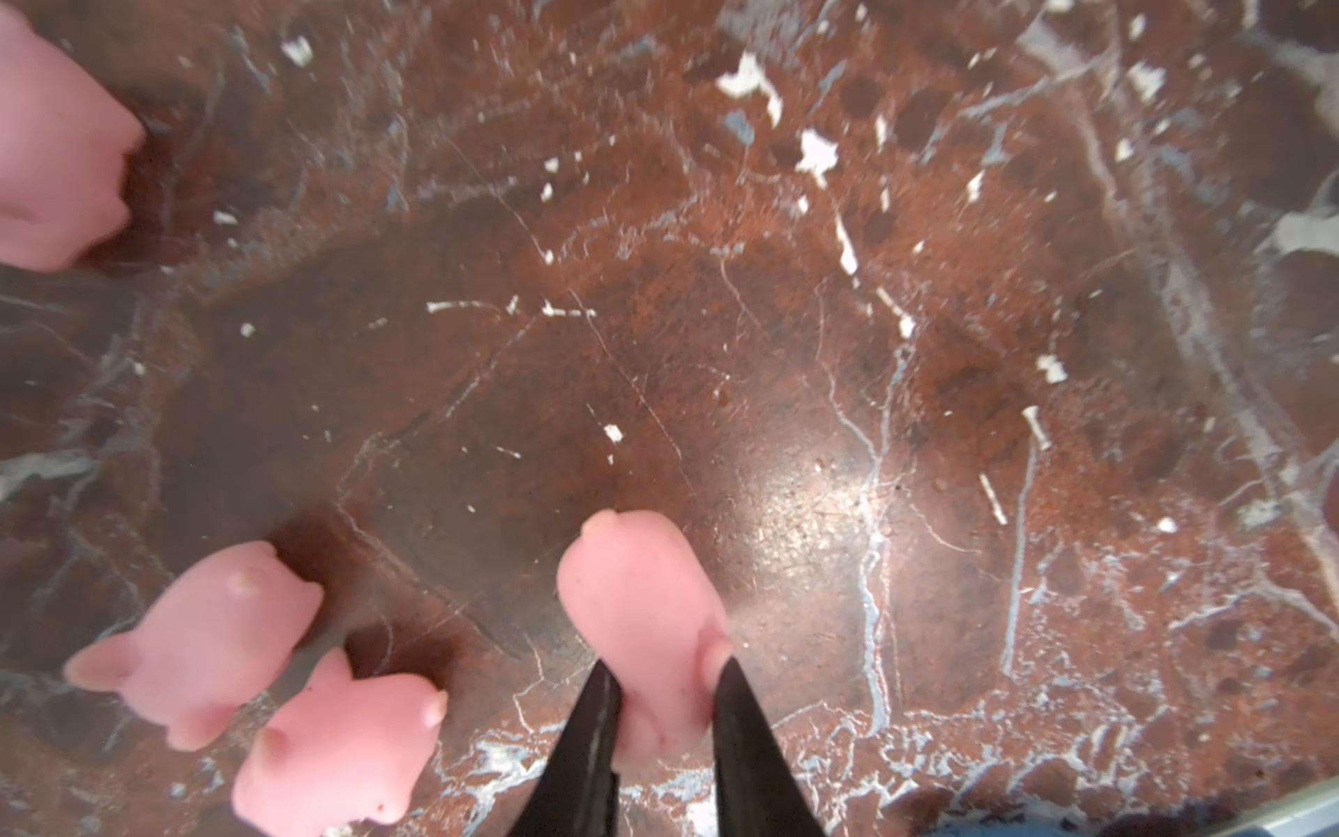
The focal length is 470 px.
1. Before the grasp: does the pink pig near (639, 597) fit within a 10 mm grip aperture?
no
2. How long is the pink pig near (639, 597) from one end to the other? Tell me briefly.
I'd say 44 mm.
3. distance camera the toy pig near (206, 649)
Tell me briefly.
The depth is 109 mm.
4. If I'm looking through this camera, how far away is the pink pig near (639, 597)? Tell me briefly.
It's about 85 mm away.
